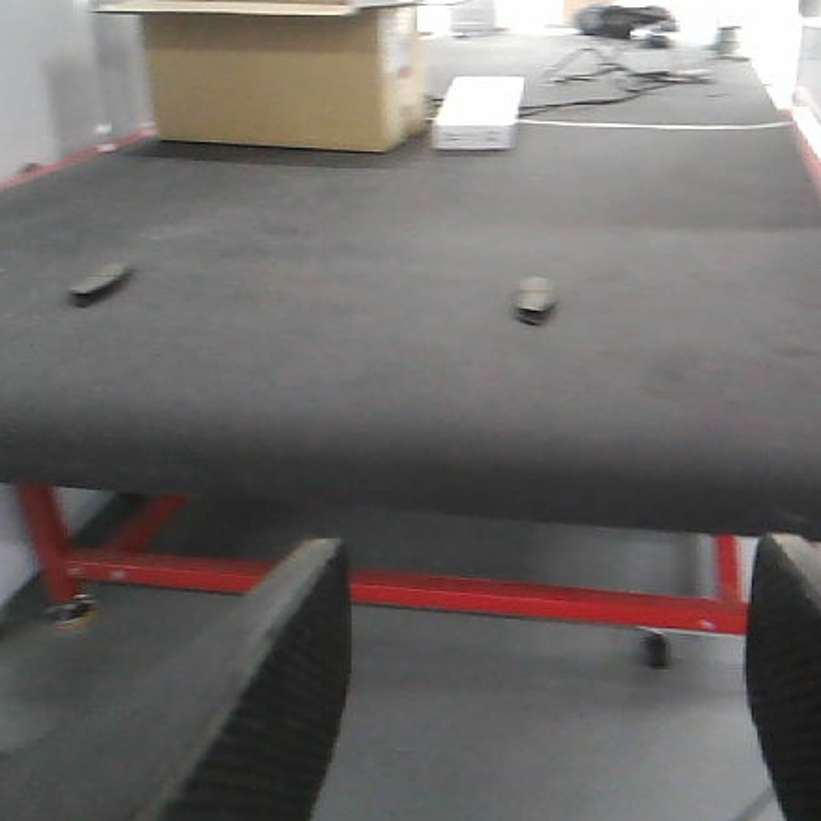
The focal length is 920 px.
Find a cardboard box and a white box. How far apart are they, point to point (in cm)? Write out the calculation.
Cardboard box: at (244, 72), depth ≈ 165.1 cm
White box: at (477, 115), depth ≈ 175.8 cm
Offset in the image plane ≈ 40.8 cm
Depth offset = 175.8 - 165.1 = 10.7 cm
Distance = √(offset in the image plane² + depth offset²) = √(40.8² + 10.7²) = 42.2 cm
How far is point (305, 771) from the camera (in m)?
0.100
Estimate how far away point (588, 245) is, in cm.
118.4
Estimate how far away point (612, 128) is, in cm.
189.9
